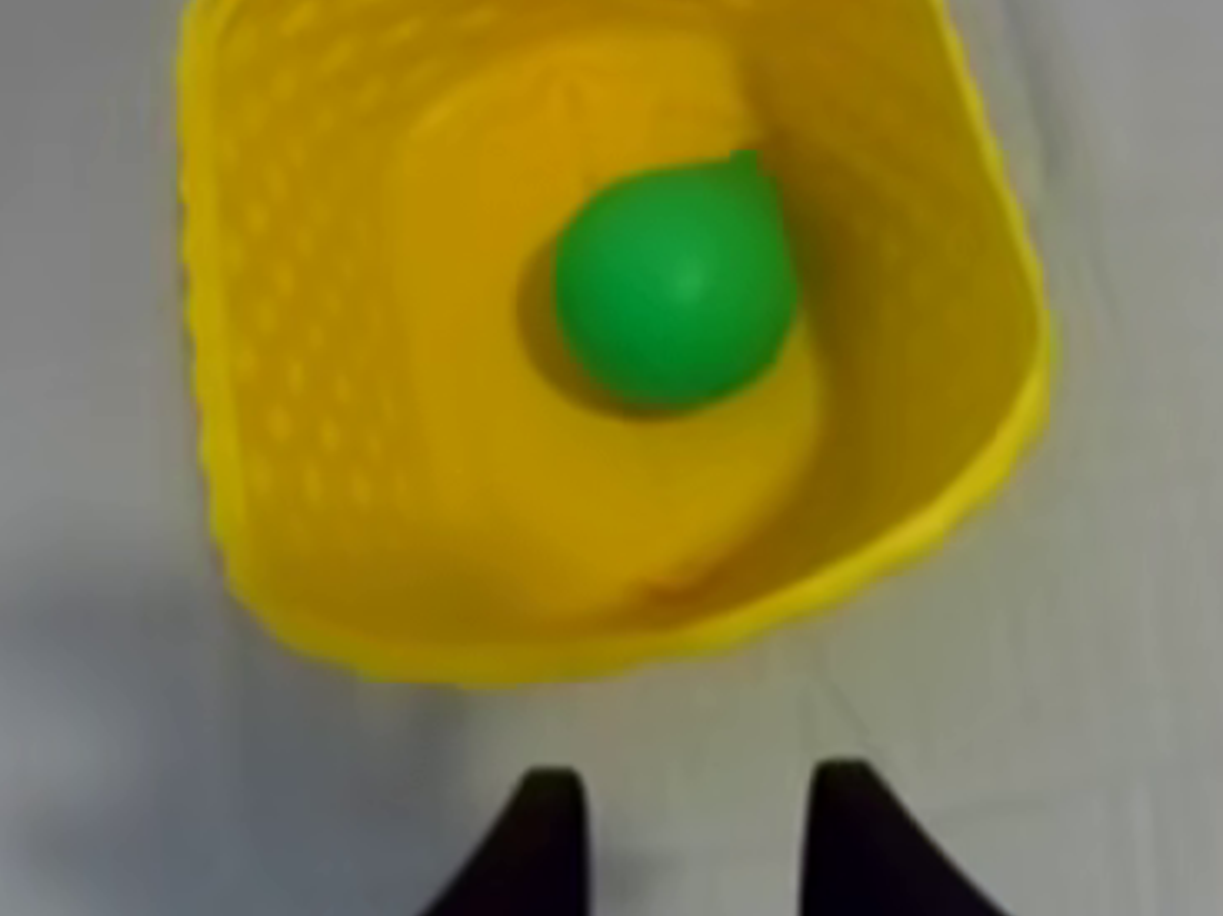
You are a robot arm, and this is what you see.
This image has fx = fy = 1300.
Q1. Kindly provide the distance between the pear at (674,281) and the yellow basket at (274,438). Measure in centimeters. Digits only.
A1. 11.3

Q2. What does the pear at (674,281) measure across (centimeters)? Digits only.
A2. 6.7

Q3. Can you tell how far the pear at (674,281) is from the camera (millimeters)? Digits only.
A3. 337

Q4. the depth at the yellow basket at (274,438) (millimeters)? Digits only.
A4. 302

